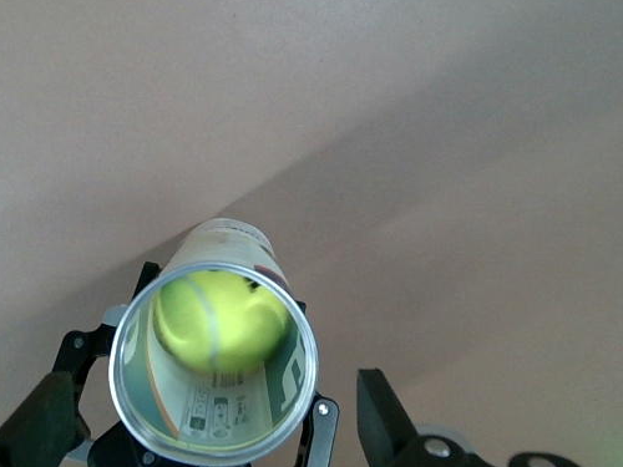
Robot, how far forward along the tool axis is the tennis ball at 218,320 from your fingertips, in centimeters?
About 4.7 centimeters
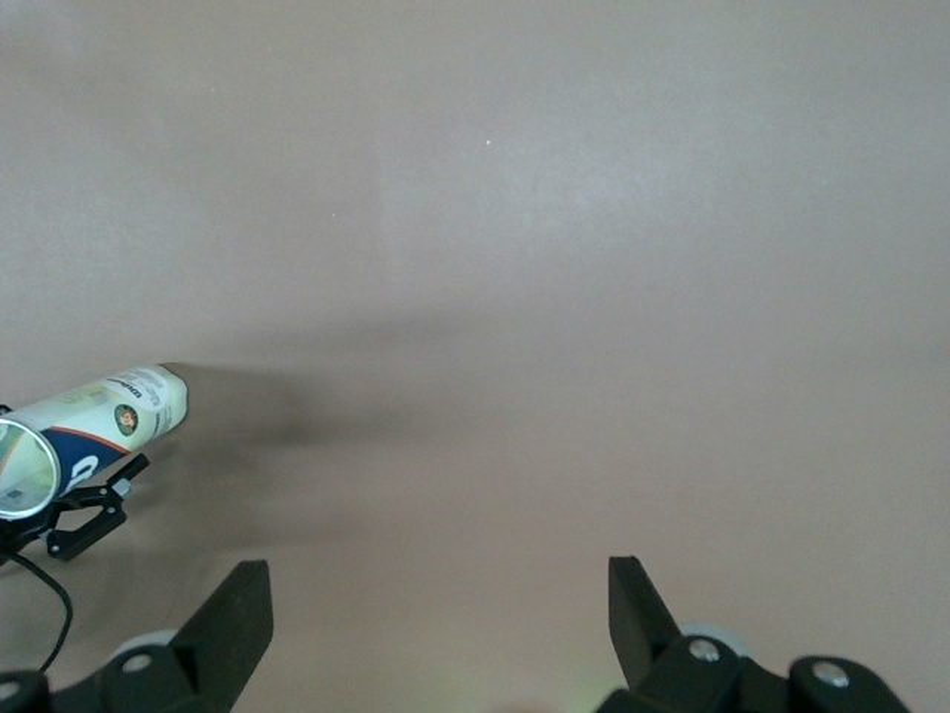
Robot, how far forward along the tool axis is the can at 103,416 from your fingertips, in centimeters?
About 30.7 centimeters
